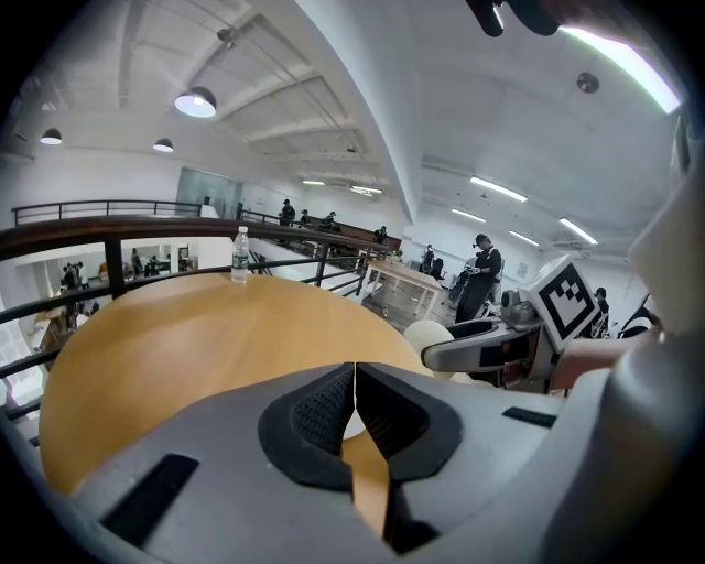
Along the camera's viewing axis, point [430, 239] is 5.68 m out.
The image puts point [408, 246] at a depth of 5.80 m.
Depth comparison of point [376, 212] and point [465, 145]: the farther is point [376, 212].
